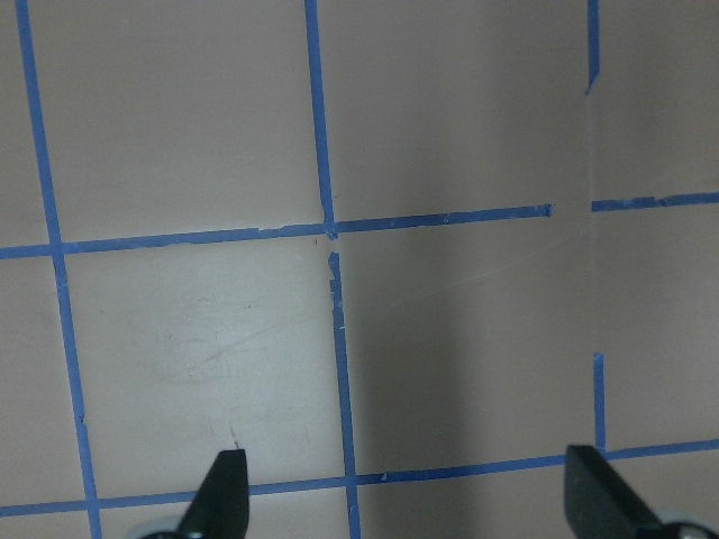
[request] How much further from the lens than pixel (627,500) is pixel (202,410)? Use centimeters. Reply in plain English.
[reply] Relative to the camera, pixel (202,410) is deeper than pixel (627,500) by 36.2 cm.
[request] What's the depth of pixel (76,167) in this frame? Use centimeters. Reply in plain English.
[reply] From the lens, pixel (76,167) is about 44.6 cm away.
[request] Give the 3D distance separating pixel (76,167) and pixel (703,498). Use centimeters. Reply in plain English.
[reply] From pixel (76,167) to pixel (703,498) it is 66.1 cm.
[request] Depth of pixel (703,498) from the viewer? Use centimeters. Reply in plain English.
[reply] The depth at pixel (703,498) is 50.8 cm.
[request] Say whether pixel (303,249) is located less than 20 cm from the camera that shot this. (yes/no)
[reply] No
